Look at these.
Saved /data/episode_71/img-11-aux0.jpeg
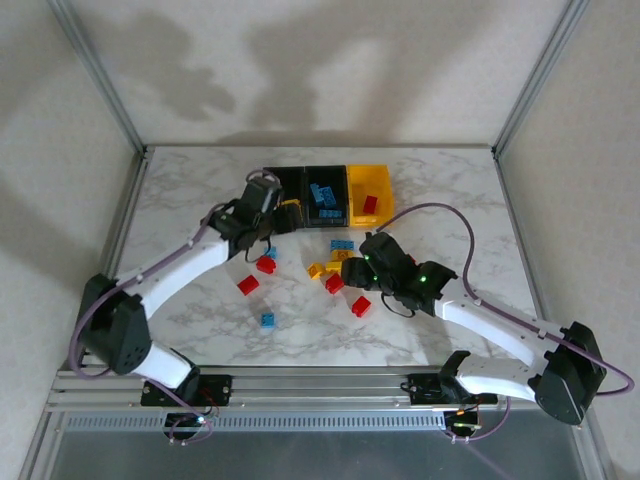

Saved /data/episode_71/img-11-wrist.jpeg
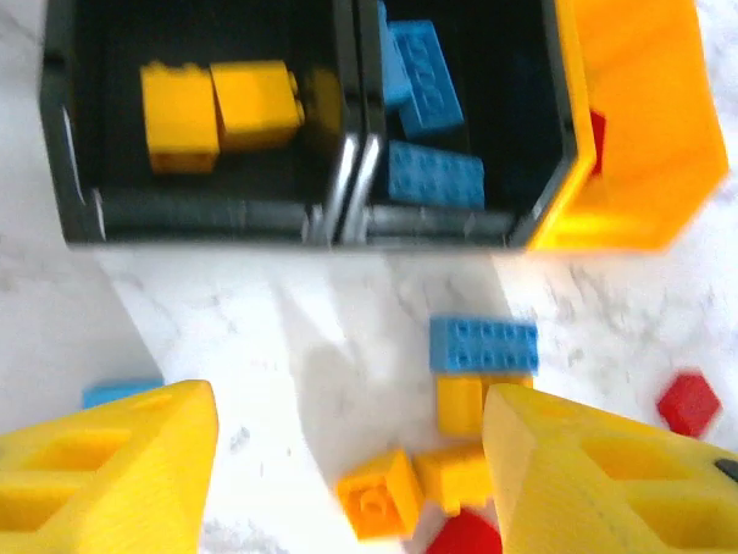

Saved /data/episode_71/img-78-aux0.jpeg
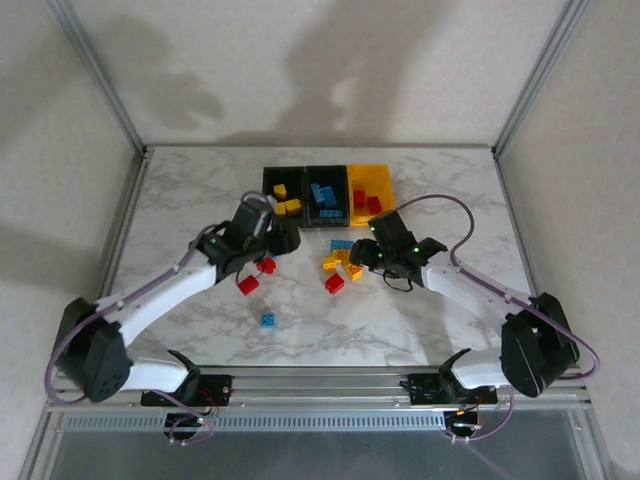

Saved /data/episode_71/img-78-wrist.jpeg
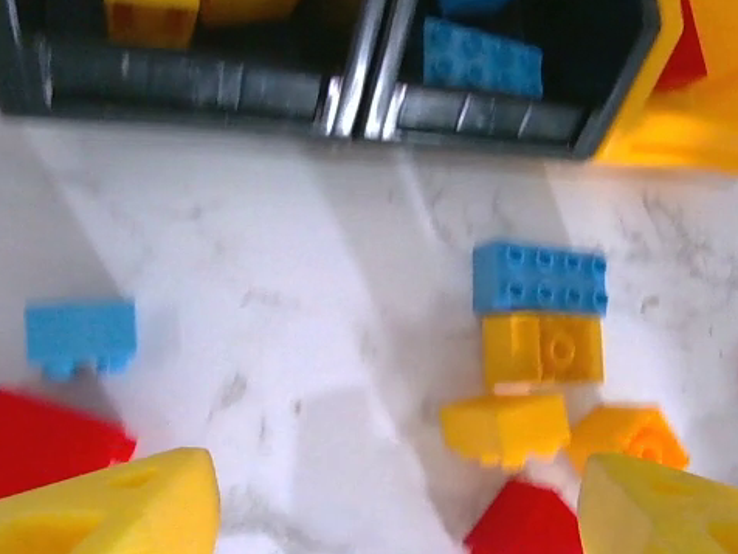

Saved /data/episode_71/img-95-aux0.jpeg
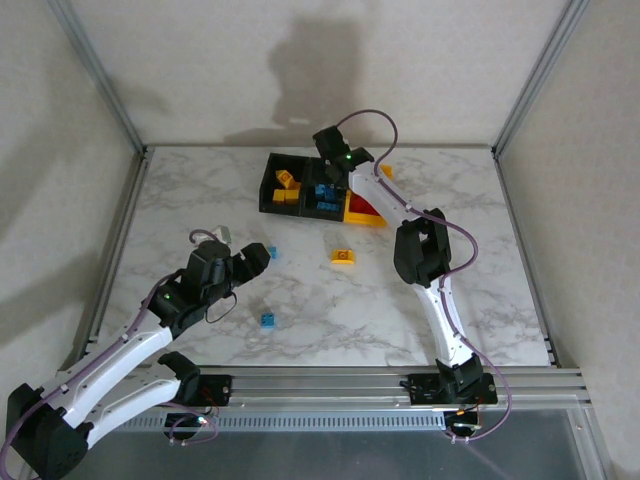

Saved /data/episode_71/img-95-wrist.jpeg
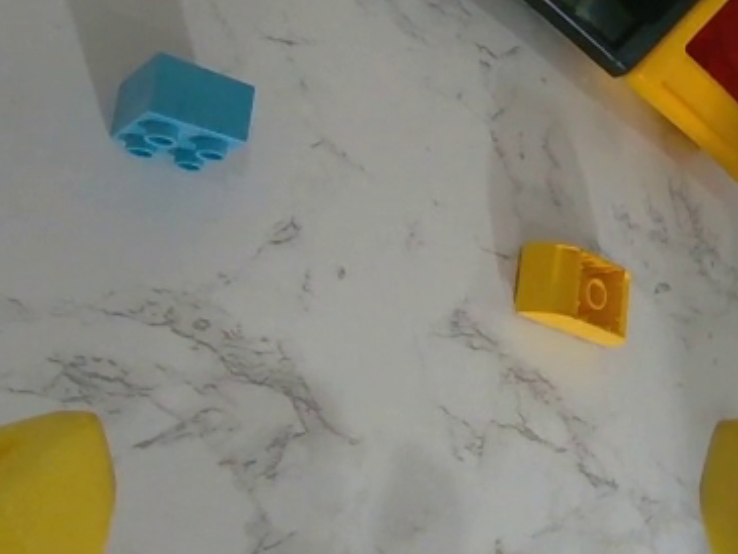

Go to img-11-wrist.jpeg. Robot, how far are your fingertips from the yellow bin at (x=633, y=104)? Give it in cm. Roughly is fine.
33 cm.
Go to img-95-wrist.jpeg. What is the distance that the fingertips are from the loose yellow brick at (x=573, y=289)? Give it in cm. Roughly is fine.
The fingertips are 25 cm from the loose yellow brick at (x=573, y=289).
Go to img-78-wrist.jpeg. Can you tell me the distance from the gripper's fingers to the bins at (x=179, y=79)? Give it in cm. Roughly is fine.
My estimate: 17 cm.
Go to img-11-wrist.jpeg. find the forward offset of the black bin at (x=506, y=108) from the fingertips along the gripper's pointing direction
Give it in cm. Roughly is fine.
22 cm in the pointing direction.
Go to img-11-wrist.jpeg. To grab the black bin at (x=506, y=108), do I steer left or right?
Right, as far as I can tell.
